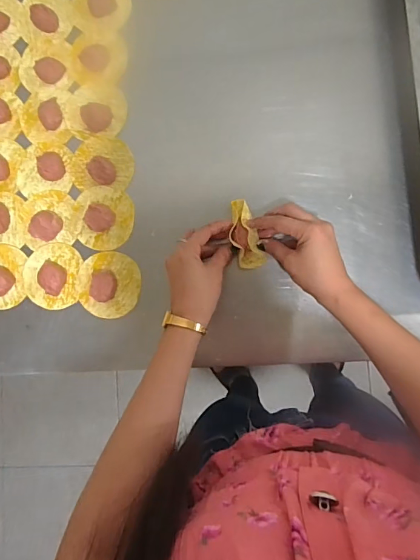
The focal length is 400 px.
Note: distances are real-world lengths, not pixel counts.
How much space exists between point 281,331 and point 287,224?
0.449 ft

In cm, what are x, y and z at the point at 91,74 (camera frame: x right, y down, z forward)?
(-15.8, -27.6, 51.0)

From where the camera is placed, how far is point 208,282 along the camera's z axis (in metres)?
0.44

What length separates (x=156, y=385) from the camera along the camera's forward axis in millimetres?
390

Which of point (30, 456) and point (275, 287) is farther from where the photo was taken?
point (30, 456)

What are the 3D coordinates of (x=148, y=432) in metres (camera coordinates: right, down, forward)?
(-0.055, 0.135, 0.366)

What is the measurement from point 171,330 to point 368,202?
0.29 meters

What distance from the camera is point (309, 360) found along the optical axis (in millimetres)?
494

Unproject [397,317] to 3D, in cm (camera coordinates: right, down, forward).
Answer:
(22.2, 4.2, 48.8)

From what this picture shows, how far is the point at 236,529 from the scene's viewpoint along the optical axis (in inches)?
8.96

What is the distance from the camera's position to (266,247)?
0.47 m

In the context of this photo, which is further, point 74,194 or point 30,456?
point 30,456

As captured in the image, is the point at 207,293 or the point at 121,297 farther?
the point at 121,297

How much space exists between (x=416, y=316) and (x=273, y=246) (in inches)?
7.41

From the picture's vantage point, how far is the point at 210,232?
0.46m

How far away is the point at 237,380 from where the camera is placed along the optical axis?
1209 millimetres

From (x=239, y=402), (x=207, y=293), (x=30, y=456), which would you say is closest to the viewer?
(x=207, y=293)

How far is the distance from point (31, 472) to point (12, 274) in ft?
3.35

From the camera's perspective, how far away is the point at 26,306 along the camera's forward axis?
0.51 meters

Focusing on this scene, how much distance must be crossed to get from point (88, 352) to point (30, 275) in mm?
125

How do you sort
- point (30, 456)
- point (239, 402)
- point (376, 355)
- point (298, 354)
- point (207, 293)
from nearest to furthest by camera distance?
1. point (376, 355)
2. point (207, 293)
3. point (298, 354)
4. point (239, 402)
5. point (30, 456)

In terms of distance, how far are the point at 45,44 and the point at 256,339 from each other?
0.48 meters

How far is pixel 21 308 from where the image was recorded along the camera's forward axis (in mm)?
515
